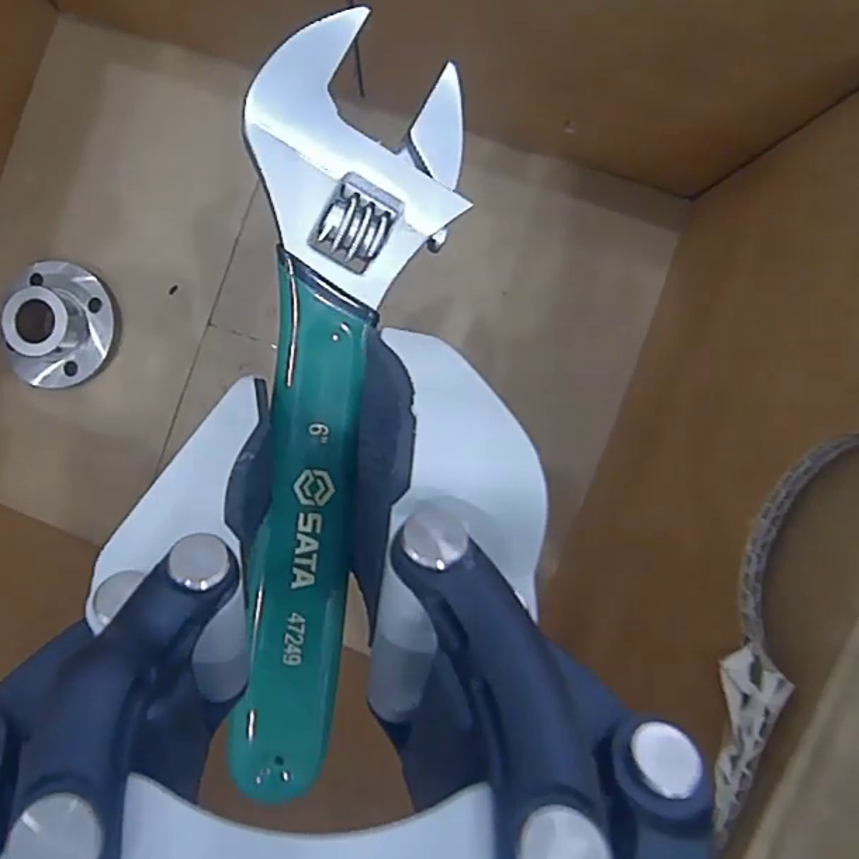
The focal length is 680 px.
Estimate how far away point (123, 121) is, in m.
0.295
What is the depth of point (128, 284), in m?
0.297
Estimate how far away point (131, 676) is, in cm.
7.4
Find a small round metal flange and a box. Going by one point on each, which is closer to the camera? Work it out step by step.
Small round metal flange: at (61, 324), depth: about 28.2 cm
Box: at (858, 138), depth: about 16.1 cm
Compare the depths: 16.1 < 28.2
Closer to the camera: box
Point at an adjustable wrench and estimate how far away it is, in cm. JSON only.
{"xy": [352, 238], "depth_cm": 12.0}
